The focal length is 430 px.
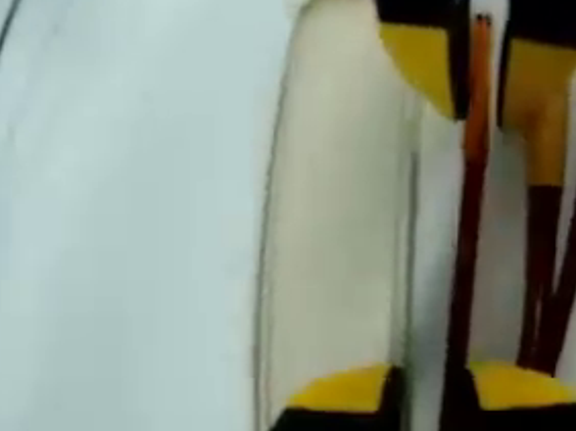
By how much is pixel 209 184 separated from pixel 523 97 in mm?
126

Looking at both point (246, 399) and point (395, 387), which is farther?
point (246, 399)

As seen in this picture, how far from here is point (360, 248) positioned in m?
0.144

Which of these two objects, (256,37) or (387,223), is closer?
(387,223)

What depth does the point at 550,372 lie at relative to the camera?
107mm

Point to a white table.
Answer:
[115,305]

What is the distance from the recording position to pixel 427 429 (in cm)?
12.2

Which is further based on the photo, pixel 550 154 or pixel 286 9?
pixel 286 9

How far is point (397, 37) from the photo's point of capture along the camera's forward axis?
109mm

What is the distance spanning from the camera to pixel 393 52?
0.376 ft

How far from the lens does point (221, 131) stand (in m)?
0.183

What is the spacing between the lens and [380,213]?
0.469 ft

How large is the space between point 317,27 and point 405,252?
104 mm

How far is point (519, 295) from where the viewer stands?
11.7cm

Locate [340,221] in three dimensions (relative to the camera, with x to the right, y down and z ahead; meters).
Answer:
(0.018, 0.002, 0.149)

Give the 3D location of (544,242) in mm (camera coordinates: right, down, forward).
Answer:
(78, 10, 115)

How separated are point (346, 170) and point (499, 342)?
0.079 m

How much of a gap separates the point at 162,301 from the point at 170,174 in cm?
5.5
